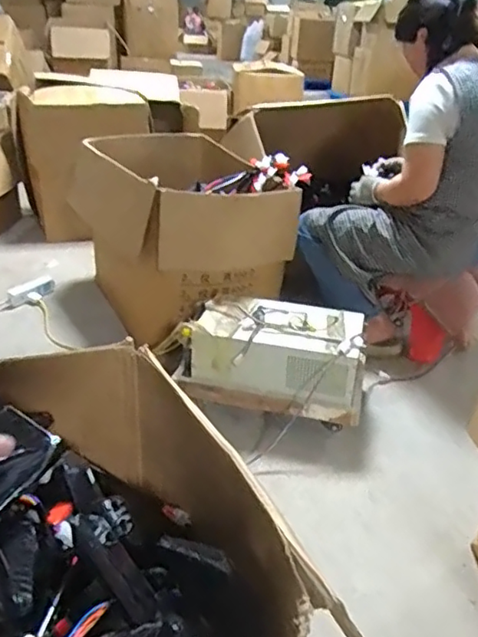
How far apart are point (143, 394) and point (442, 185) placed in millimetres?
1093

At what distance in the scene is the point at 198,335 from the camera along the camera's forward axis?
1384 mm

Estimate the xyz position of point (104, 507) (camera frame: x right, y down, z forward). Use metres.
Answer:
(-0.144, 0.201, 0.640)

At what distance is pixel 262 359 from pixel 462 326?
673 millimetres

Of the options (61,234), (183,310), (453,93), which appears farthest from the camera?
(61,234)

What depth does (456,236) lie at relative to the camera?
1594mm

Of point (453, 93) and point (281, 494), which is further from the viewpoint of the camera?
point (453, 93)

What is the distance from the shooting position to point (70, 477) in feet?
2.12

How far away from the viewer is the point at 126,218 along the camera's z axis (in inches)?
79.23

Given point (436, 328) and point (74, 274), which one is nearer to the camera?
point (436, 328)

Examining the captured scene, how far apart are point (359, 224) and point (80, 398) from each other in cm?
107.6

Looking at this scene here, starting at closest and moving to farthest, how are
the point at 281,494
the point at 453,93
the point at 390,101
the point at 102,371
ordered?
the point at 102,371 < the point at 281,494 < the point at 453,93 < the point at 390,101

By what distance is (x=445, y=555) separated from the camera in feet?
3.56

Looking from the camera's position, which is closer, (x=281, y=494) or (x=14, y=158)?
(x=281, y=494)

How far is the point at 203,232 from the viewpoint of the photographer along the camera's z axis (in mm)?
1523

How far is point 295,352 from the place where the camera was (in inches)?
52.98

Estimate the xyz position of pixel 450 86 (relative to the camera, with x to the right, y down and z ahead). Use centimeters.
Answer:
(53.9, -59.1, 143.9)

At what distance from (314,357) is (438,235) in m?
0.57

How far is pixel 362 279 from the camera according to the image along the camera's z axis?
1658mm

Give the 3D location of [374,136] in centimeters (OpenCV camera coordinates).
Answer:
(52.9, -71.1, 222.1)

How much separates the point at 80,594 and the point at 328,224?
1.27m

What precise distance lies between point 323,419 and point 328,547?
284mm

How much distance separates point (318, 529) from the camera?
1.19m
